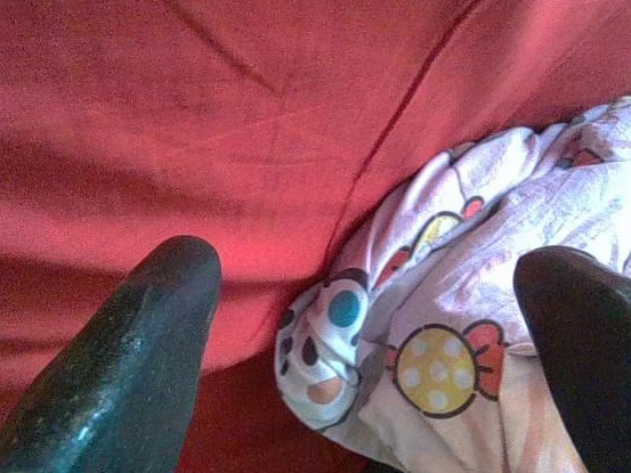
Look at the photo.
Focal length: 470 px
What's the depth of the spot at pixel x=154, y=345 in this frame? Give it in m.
0.067
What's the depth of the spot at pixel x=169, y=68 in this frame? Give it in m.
0.133
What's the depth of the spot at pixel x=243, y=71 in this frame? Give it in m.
0.151
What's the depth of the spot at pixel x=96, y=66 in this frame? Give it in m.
0.120
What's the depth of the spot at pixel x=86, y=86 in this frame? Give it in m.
0.122
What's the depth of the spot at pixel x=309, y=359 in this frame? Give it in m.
0.360
